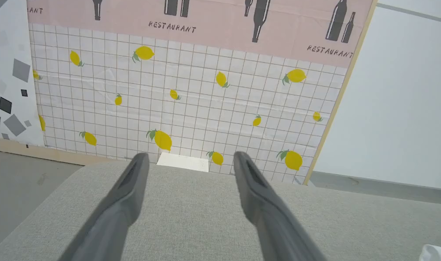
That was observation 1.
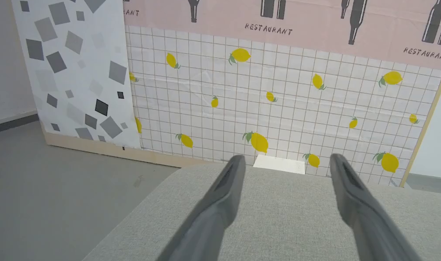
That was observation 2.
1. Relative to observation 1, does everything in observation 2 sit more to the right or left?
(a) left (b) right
(b)
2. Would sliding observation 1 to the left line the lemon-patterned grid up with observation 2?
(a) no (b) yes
(a)
